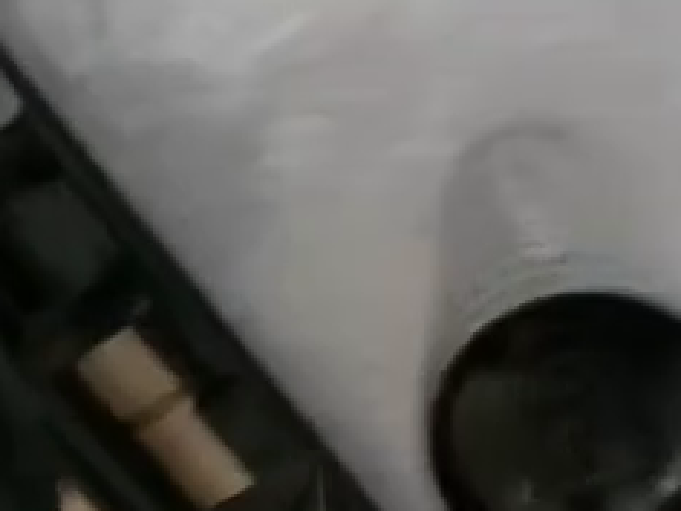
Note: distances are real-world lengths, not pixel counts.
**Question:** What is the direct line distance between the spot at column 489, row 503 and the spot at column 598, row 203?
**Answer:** Roughly 16.2 cm.

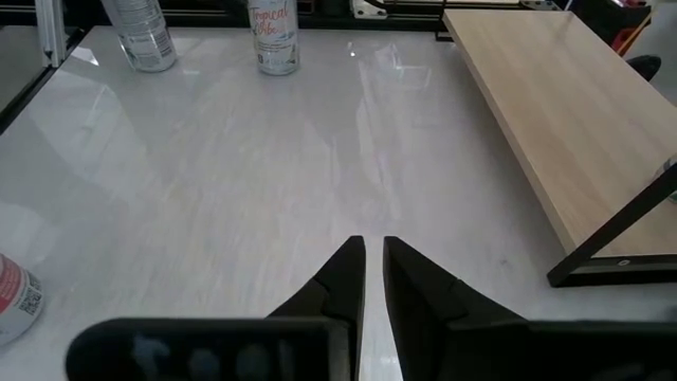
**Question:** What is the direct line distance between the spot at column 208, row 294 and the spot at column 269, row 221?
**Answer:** Roughly 7.7 cm.

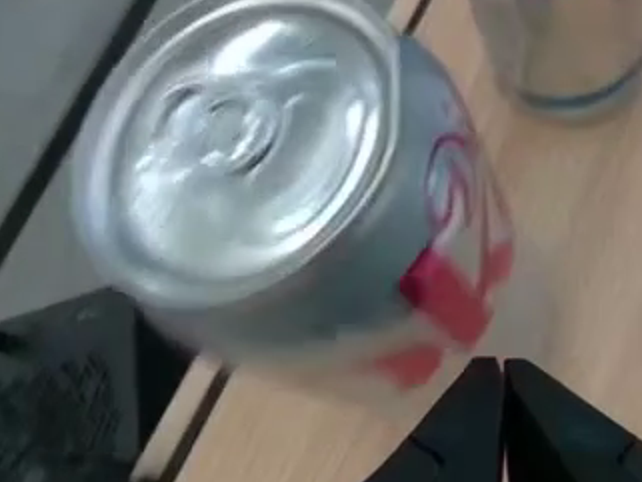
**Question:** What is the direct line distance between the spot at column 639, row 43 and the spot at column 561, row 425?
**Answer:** Roughly 13.9 cm.

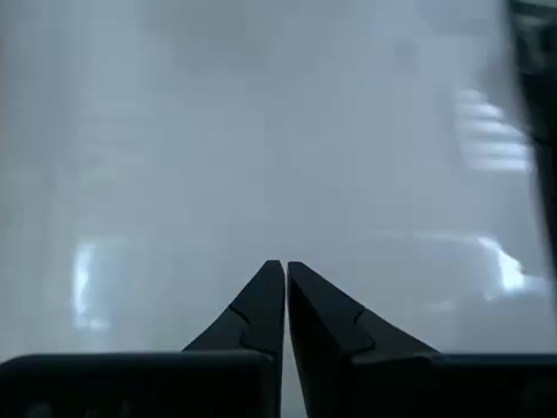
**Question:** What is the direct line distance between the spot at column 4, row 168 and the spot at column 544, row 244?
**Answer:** Roughly 49.6 cm.

